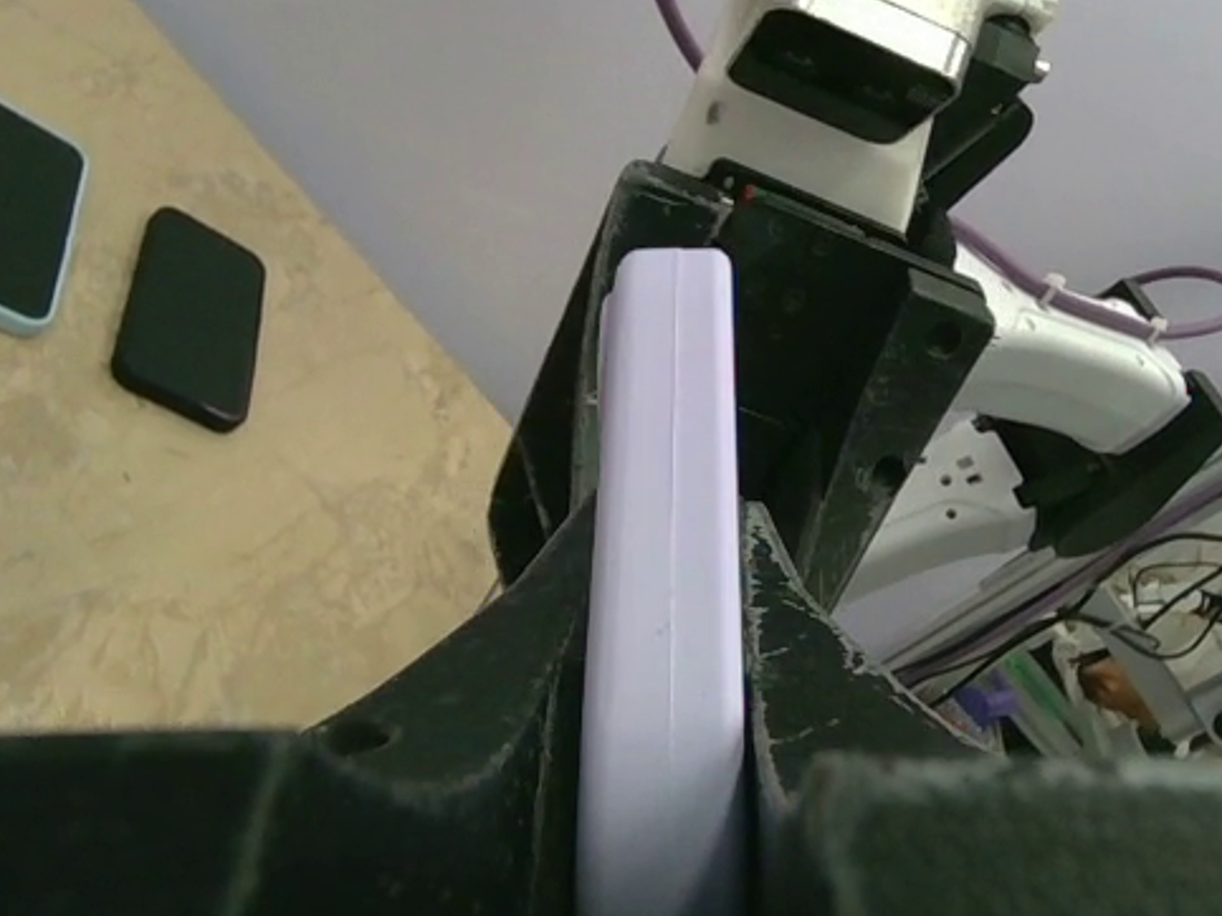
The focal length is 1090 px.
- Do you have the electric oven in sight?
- No
- At which pixel can you see a black phone, and how far away, in m?
- x=191, y=320, 0.613 meters
